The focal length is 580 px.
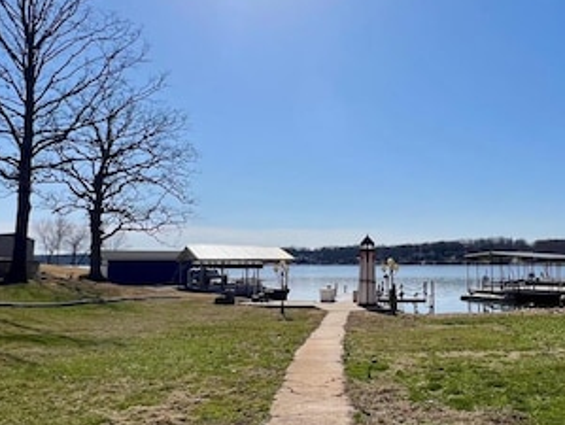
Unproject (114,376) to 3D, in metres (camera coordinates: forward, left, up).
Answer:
(8.07, 2.19, -2.22)

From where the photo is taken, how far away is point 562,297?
24169 mm

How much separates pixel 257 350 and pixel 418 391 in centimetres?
449

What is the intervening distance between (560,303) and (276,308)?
41.9 feet

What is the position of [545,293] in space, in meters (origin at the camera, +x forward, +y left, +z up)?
(27.64, -13.39, -4.13)

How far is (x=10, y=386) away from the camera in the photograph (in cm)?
766

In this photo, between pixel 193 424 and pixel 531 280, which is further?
pixel 531 280

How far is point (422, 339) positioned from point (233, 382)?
4876mm

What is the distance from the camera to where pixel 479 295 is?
35397 millimetres

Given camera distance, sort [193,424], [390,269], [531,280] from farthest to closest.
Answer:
1. [531,280]
2. [390,269]
3. [193,424]

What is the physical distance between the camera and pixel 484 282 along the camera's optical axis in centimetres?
3839

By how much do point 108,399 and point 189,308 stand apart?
1435cm

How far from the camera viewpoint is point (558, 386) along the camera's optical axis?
615cm

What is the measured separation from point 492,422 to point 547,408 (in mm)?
748

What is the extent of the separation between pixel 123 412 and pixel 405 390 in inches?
120

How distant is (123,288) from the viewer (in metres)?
28.3

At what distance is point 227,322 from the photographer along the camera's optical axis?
53.0 feet

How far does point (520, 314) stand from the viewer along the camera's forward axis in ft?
51.2

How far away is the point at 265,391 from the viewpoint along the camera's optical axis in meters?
6.90

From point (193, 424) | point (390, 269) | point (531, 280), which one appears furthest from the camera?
point (531, 280)

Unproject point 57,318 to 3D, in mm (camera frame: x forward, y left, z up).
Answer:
(15794, 5695, -2762)
